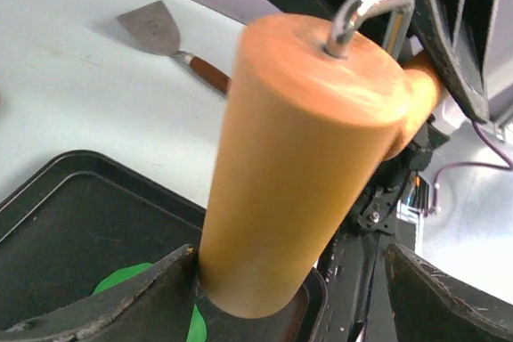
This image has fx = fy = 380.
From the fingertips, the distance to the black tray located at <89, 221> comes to 0.351m.
